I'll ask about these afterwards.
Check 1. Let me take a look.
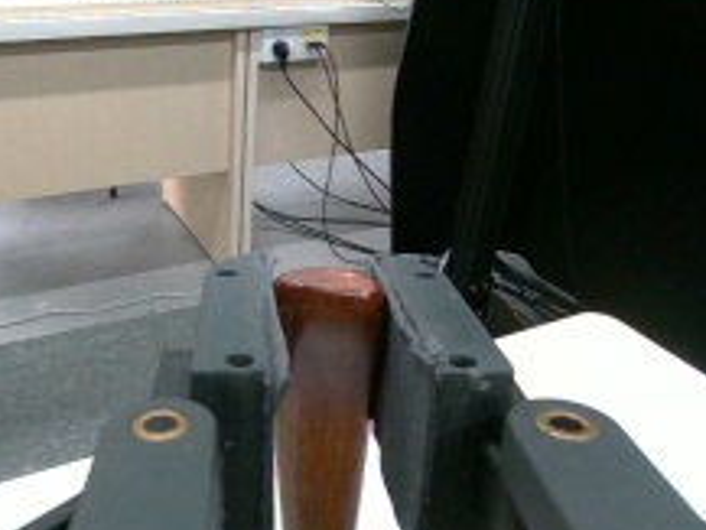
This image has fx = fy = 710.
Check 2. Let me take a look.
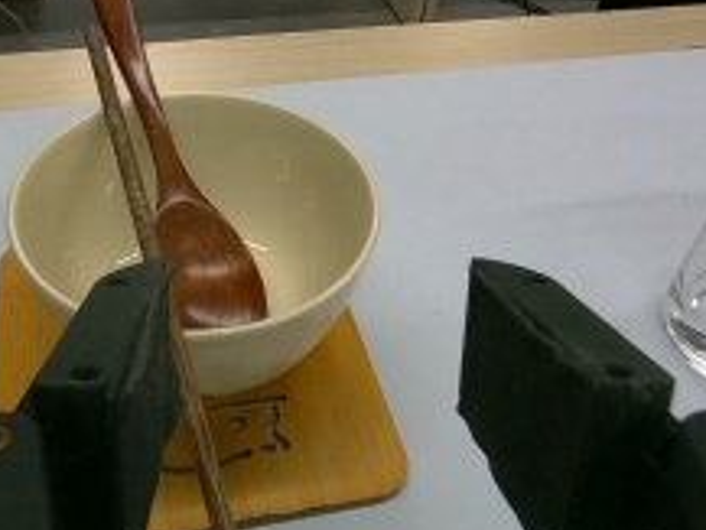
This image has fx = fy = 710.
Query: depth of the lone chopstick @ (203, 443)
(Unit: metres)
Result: 0.16
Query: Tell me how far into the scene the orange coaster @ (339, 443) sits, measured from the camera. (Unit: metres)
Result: 0.25
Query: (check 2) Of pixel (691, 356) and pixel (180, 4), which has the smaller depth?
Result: pixel (691, 356)
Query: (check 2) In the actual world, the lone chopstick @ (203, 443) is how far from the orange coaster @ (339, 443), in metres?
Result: 0.09
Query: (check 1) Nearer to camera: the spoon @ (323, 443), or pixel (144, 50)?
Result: spoon @ (323, 443)
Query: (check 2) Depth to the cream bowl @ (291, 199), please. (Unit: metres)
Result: 0.28
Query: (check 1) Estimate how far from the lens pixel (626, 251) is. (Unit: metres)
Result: 1.48
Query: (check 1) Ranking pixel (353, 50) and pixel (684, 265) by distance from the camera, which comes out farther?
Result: pixel (353, 50)
